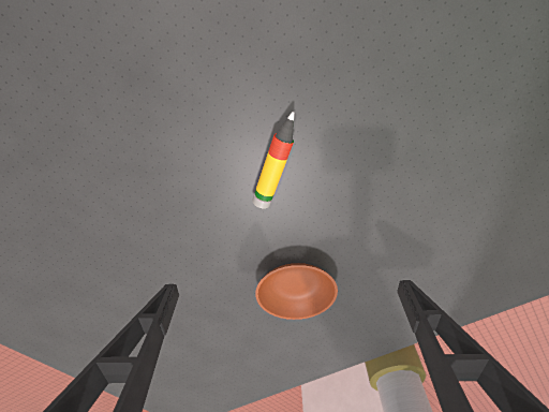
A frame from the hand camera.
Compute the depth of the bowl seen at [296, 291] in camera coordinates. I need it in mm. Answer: 414 millimetres
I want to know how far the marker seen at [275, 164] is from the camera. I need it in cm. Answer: 29.1 centimetres
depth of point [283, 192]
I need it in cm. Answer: 33.1 centimetres
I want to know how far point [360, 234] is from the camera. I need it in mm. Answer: 365 millimetres
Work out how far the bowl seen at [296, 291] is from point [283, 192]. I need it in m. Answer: 0.150 metres
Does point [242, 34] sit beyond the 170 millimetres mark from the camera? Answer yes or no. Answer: yes
